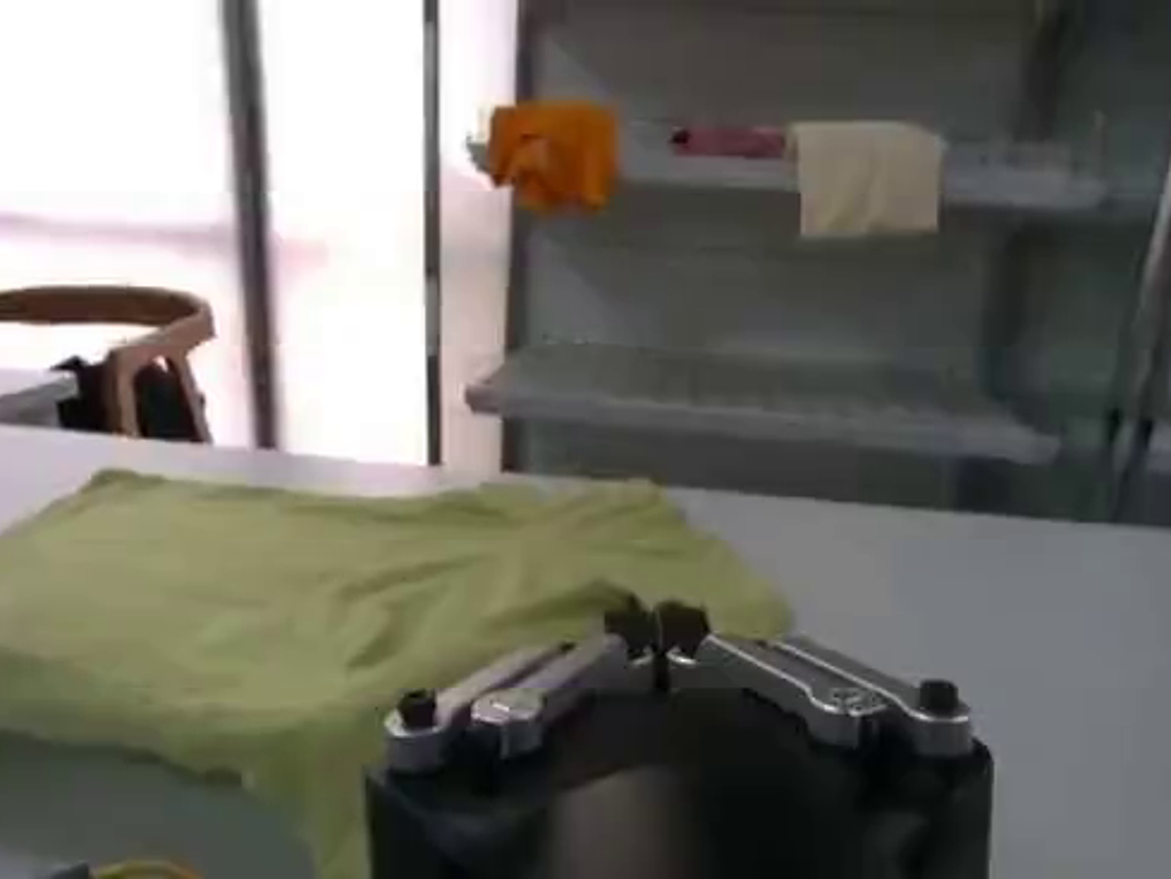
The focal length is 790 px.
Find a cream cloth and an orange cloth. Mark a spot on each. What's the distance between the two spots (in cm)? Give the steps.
Cream cloth: pixel (871, 163), depth: about 108.1 cm
Orange cloth: pixel (553, 161), depth: about 110.2 cm
Offset in the image plane: about 43.8 cm
Depth offset = 110.2 - 108.1 = 2.1 cm
Total distance = sqrt(offset in the image plane^2 + depth offset^2) = sqrt(43.8^2 + 2.1^2) = 43.9 cm
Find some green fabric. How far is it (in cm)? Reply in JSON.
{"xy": [201, 624], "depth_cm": 42.9}
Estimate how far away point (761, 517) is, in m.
0.630
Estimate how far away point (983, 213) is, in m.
1.414
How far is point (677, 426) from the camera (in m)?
1.195
